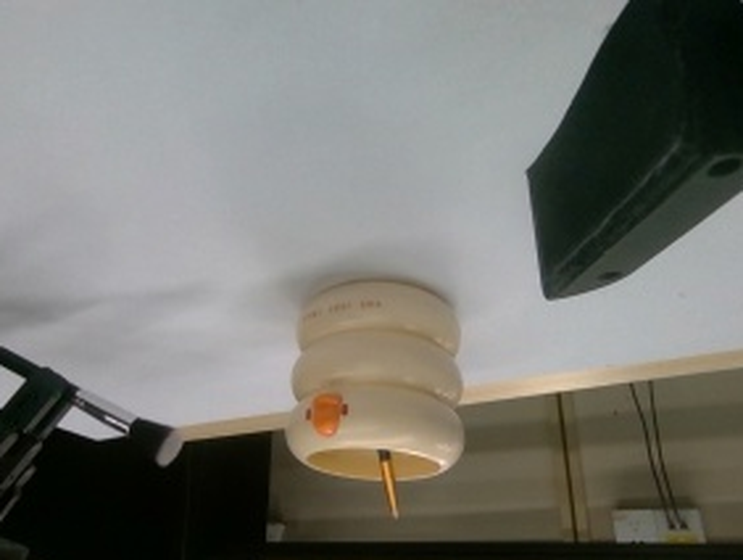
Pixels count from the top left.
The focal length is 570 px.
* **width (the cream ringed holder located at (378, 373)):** 0.097 m.
